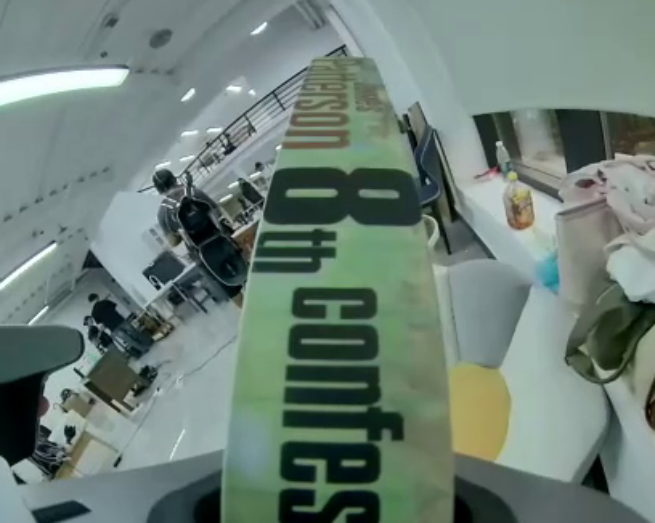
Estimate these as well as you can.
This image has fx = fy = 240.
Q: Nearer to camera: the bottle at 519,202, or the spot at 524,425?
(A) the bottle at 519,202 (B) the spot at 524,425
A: B
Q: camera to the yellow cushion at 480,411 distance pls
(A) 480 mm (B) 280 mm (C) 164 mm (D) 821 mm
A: A
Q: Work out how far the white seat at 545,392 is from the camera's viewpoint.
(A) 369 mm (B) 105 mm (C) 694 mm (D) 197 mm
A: A
